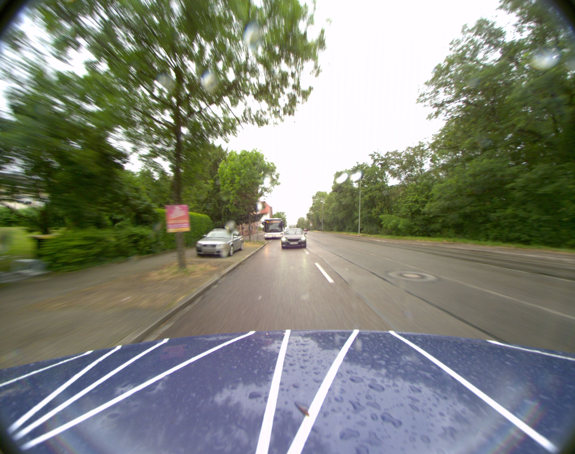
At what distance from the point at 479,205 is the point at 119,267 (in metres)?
25.3

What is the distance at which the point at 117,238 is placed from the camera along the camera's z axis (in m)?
8.05

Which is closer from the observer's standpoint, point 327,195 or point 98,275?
point 98,275

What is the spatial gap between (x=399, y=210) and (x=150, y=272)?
110 ft

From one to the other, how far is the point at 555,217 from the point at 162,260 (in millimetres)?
23877

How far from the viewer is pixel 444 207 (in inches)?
786

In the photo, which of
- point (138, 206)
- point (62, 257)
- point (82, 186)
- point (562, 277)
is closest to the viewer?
point (62, 257)

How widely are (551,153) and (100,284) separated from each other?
3011cm

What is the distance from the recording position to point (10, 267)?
22.4 ft

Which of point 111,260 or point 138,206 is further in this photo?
point 138,206

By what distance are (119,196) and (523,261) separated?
65.4 feet

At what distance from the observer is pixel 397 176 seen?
29256mm

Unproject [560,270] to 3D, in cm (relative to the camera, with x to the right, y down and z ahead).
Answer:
(1132, 173, 841)

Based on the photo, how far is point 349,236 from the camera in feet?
120

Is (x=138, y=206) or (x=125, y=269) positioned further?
(x=138, y=206)

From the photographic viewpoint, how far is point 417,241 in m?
22.6

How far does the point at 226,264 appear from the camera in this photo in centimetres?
896

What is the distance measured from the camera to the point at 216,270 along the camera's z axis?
25.9 ft

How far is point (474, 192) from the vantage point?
58.2 ft

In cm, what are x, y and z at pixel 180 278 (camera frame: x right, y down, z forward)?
(-328, 147, 610)

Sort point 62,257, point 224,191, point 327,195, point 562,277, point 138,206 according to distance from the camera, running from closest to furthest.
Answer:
point 62,257
point 562,277
point 138,206
point 224,191
point 327,195

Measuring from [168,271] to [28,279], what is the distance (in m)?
3.48

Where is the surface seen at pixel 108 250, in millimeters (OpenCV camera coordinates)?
(-6508, 761, 7291)
